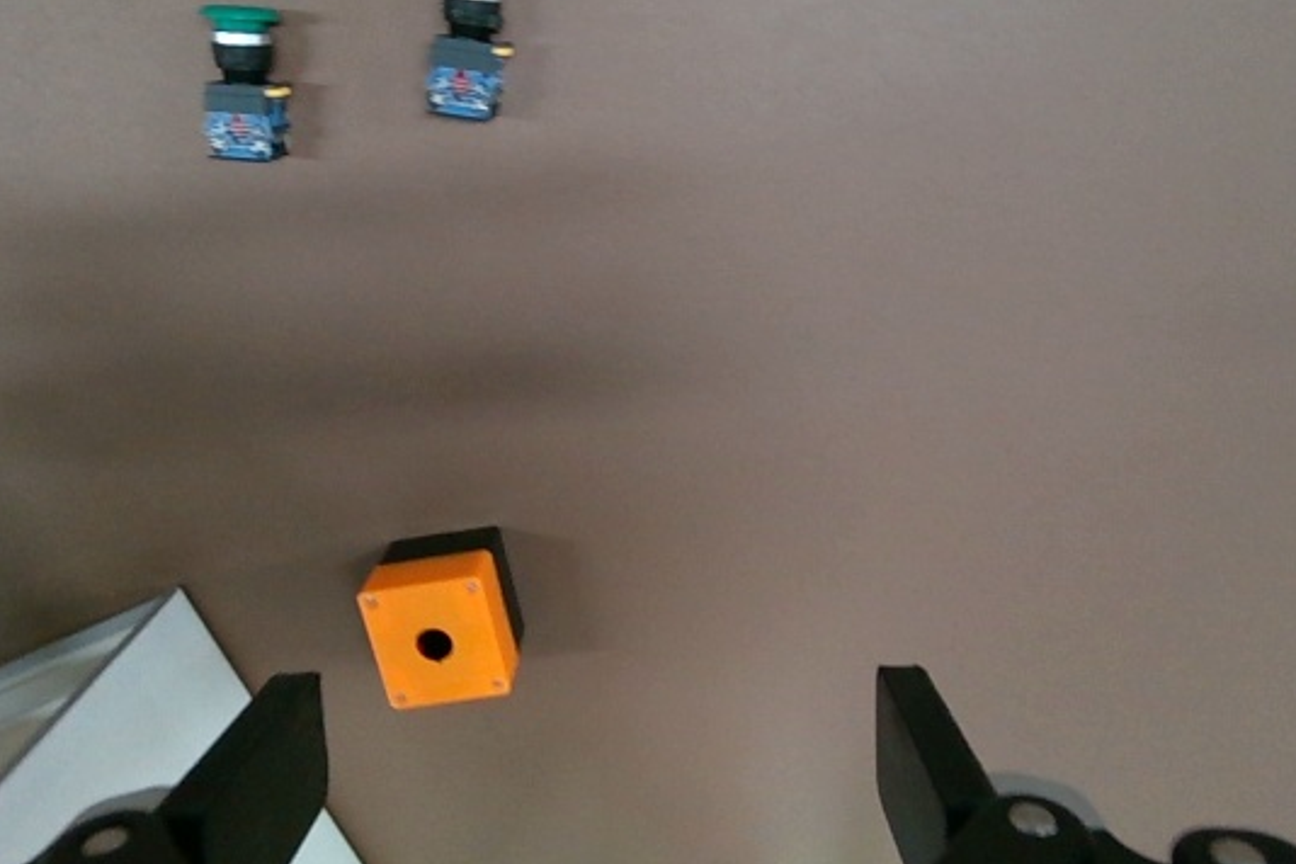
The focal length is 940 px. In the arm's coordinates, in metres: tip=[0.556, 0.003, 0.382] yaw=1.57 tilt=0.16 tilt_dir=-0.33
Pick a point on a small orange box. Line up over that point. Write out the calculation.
Small orange box: pixel (440, 600)
Going straight down, the gripper lands at: (671, 269)
Error right in the picture ≈ -0.130 m
Error up in the picture ≈ -0.177 m
Picture right, in the arm's axes = (cos(yaw), sin(yaw)) = (cos(1.57), sin(1.57)) = (0.001, 1.000)
Picture up, in the arm's axes = (-sin(yaw), cos(yaw)) = (-1.000, 0.001)
Move = error right × picture right + error up × picture up = -0.130 × (0.001, 1.000) + (-0.177) × (-1.000, 0.001) = (0.177, -0.130) m
Goal = tip + move = (0.556, 0.003) + (0.177, -0.130) = (0.733, -0.127) m
Length of the move = √(0.177² + (-0.130)²) = 0.220 m
Lined up to begin with (within 0.02 m)? 0.220 ≥ 0.02, so no
